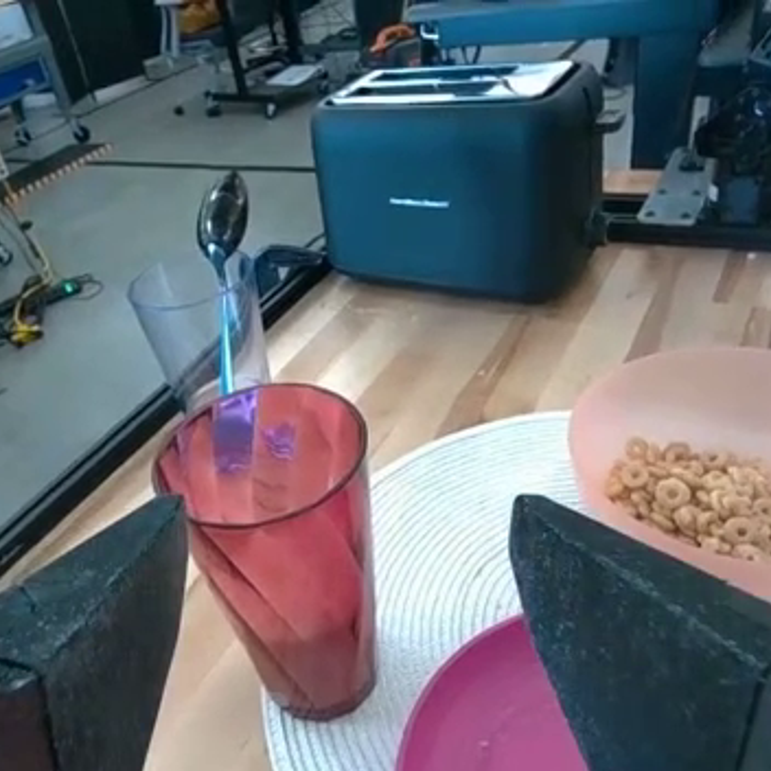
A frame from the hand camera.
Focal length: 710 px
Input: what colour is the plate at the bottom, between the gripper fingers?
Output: Magenta pink
Input: How far forward of the tool tip is the teal-handled spoon at 220,244, along the tool axis? Report lengths in inches. Tell me briefly.
Output: Around 15.9 inches to go.
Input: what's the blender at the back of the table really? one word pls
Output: Toaster
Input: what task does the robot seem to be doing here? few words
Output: Setting a breakfast table
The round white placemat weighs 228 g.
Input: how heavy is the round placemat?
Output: The round placemat weighs 228 g.
